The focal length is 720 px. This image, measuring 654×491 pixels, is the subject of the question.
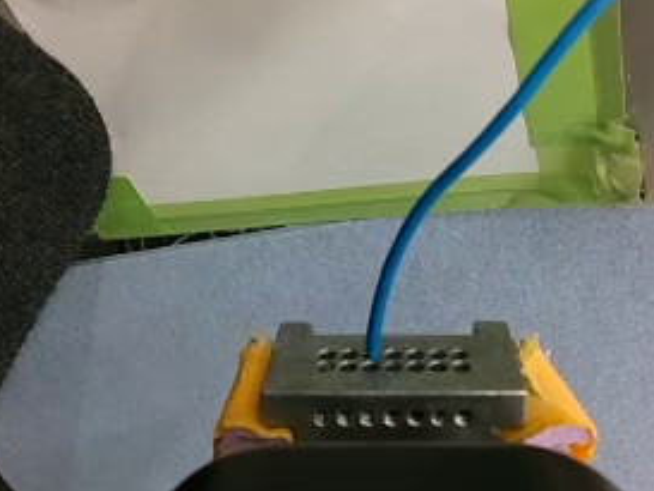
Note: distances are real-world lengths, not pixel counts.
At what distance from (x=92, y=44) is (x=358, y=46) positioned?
5.93 inches

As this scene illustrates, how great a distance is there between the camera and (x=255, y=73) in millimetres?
363

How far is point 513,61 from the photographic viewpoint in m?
0.315

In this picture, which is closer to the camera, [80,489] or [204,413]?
[204,413]

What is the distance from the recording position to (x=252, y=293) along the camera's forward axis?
46.9 cm

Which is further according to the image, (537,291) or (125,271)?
(125,271)

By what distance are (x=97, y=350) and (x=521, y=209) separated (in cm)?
31.2

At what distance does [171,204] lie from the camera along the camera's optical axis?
0.457m

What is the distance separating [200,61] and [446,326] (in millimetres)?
219

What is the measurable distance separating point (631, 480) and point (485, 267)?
21.0 centimetres

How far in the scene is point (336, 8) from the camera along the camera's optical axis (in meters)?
0.322

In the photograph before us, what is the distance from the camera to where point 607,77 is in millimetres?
308

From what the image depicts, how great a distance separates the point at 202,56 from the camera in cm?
36.7

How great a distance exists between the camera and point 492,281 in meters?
0.431

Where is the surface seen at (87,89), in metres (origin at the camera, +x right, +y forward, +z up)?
(-0.133, 0.418, 0.087)

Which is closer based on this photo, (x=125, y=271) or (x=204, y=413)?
(x=125, y=271)

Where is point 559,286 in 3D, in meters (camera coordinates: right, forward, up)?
(0.140, 0.425, -0.024)
